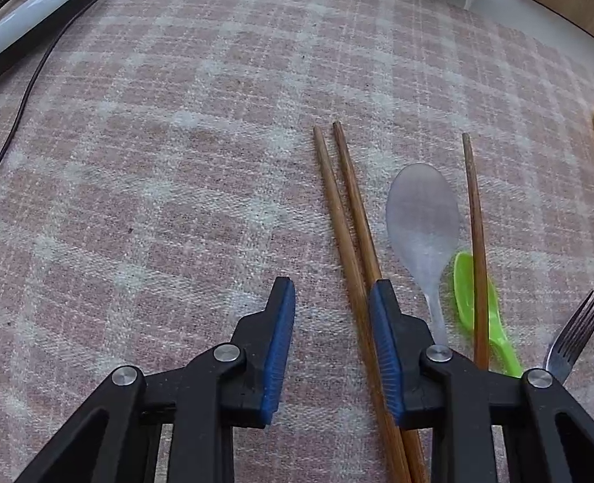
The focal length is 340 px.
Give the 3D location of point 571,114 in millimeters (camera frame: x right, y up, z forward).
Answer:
(220, 96, 193)

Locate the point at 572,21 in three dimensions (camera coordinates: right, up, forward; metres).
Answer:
(0.372, 0.289, 0.272)

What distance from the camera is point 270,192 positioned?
0.478 ft

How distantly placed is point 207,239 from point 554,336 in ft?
0.58

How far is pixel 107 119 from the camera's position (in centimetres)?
14.9

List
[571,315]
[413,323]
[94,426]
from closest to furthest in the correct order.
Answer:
[94,426] < [413,323] < [571,315]

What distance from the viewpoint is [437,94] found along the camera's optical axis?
17.6 centimetres

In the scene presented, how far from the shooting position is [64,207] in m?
0.13

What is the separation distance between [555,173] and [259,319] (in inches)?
7.87

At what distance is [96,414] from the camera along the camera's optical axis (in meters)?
0.06

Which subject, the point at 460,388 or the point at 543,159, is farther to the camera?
the point at 543,159

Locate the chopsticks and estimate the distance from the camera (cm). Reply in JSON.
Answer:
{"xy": [344, 237], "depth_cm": 13.9}

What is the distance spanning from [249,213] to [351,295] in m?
0.05

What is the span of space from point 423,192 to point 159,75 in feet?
0.50

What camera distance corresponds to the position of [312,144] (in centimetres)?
15.5

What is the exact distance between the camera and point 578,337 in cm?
13.1

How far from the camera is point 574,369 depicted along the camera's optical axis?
0.13 meters

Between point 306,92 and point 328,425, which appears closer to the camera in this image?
point 328,425
